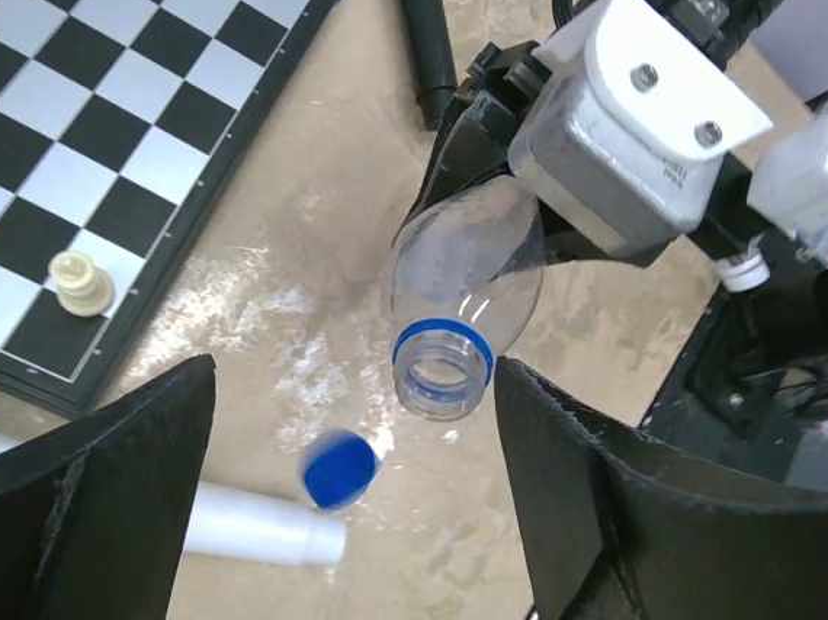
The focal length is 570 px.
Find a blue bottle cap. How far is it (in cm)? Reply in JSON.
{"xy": [340, 461], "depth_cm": 23.1}
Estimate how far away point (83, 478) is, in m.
0.083
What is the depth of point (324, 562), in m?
0.294
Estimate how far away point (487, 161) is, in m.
0.199
